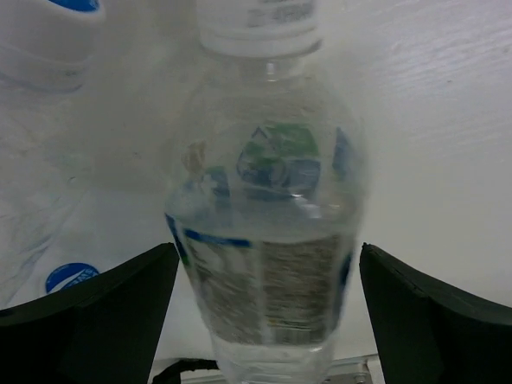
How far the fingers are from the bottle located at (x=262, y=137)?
4.8 cm

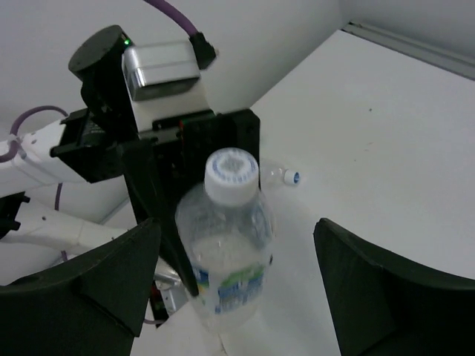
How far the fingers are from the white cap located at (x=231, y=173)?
3.0 cm

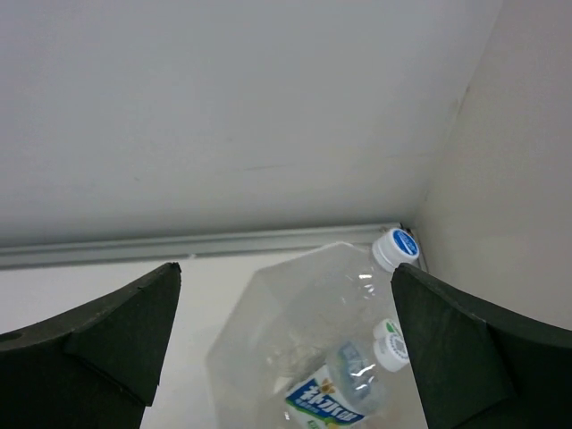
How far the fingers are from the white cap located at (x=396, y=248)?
14.4 cm

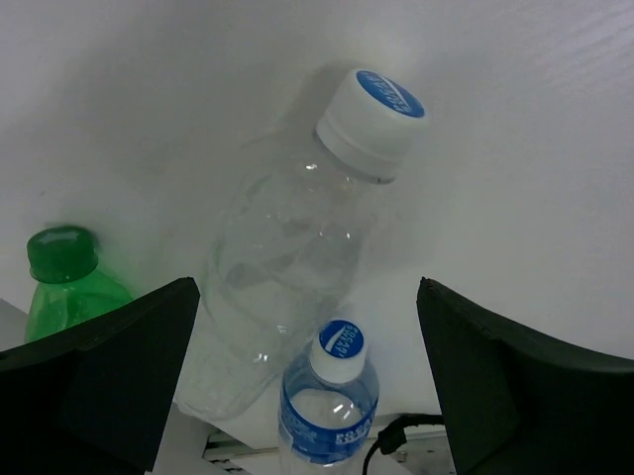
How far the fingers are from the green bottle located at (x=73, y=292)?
15.0 cm

